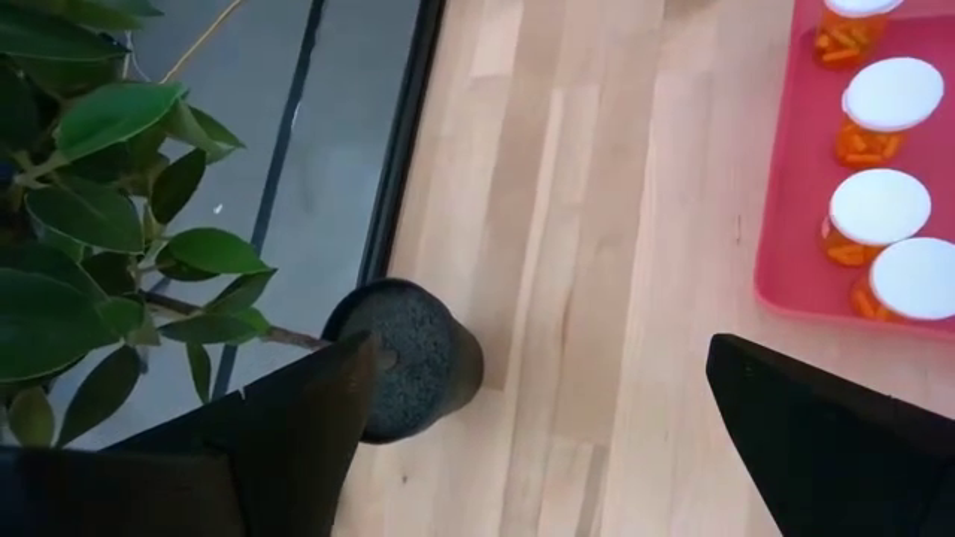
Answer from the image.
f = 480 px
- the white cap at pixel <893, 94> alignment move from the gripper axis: right: 235 mm / up: 58 mm
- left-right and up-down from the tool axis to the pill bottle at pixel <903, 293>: right: 218 mm / down: 43 mm
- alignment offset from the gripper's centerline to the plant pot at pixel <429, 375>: left: 49 mm / down: 133 mm
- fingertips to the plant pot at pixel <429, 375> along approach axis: 206 mm
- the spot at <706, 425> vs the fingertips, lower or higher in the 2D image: lower
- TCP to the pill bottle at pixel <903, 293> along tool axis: 144 mm
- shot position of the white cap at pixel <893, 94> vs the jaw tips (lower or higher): higher
